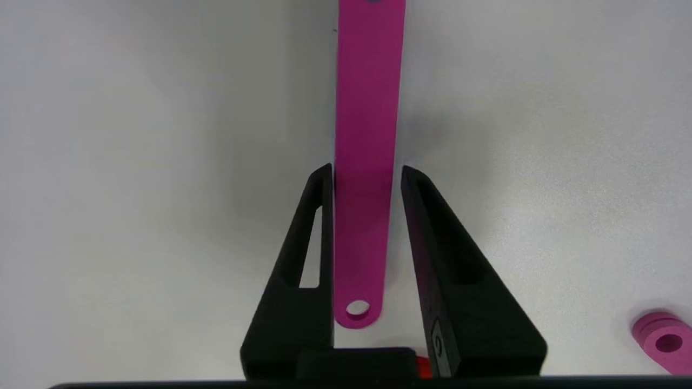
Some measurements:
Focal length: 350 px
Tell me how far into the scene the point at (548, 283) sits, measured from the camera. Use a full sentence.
From the lens, the point at (548, 283) is about 14.1 cm away.
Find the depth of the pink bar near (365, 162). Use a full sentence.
The camera's distance to the pink bar near (365, 162) comes out to 11.5 cm.
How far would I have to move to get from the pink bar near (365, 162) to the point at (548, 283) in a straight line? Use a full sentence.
The point at (548, 283) lies at a distance from the pink bar near (365, 162) of about 9.3 cm.
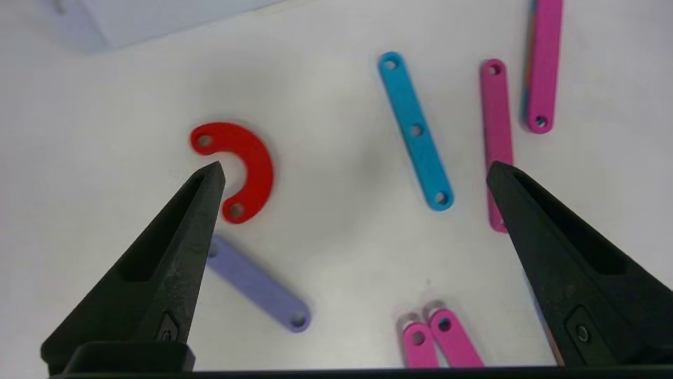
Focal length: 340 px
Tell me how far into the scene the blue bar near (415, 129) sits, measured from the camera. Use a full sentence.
From the lens, the blue bar near (415, 129) is about 24.2 cm away.
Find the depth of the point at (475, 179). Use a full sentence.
The camera's distance to the point at (475, 179) comes out to 24.6 cm.
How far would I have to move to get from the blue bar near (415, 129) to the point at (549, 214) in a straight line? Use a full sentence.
The point at (549, 214) lies at a distance from the blue bar near (415, 129) of about 15.6 cm.
